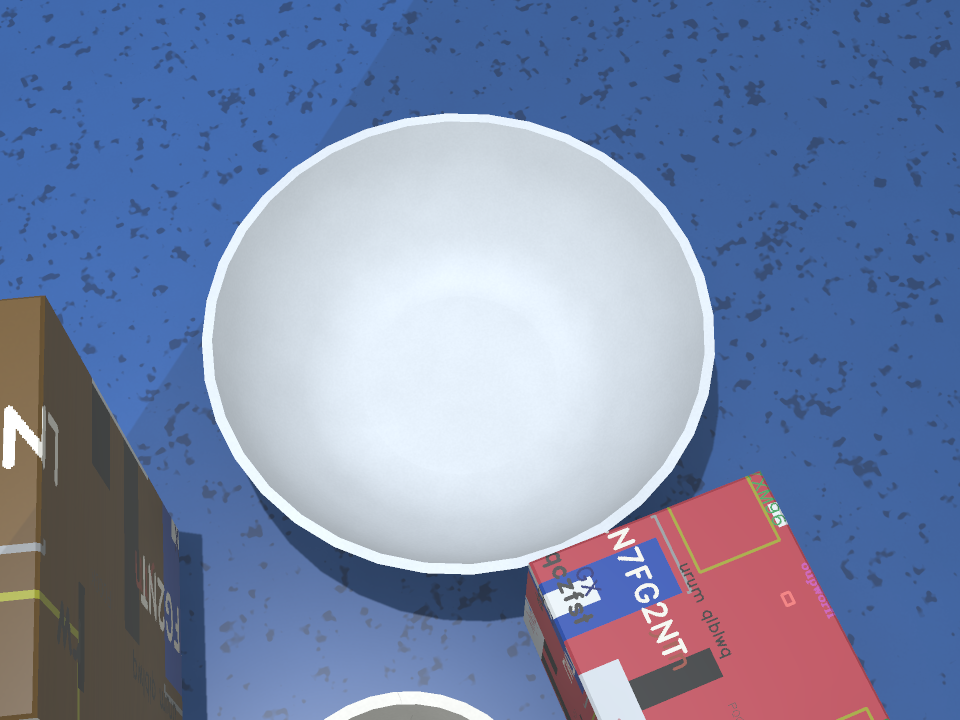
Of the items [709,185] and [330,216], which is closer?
[330,216]

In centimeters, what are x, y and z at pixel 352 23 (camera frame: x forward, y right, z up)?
(54.6, -4.6, 12.2)

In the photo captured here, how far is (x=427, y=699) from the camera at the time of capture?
1.155ft

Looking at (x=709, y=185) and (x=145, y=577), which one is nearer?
(x=145, y=577)

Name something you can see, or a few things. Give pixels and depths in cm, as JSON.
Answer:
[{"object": "bowl", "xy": [458, 343], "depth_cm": 48.7}]

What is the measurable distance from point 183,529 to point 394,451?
2.72 inches

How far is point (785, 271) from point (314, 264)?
156 mm

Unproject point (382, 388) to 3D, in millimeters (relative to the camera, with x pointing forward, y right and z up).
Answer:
(481, -31, -9)

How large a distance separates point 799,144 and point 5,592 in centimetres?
33.0

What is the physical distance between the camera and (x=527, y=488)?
464mm

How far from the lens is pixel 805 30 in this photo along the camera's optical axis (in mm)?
545

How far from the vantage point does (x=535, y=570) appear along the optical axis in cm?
39.9

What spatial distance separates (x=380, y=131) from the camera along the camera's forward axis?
474 mm

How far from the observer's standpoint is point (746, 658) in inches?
15.32

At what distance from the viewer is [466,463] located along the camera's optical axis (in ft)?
1.541

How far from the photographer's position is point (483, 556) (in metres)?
0.428

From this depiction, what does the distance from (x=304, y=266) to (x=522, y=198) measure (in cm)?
7.4

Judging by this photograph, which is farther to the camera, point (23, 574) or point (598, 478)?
point (598, 478)
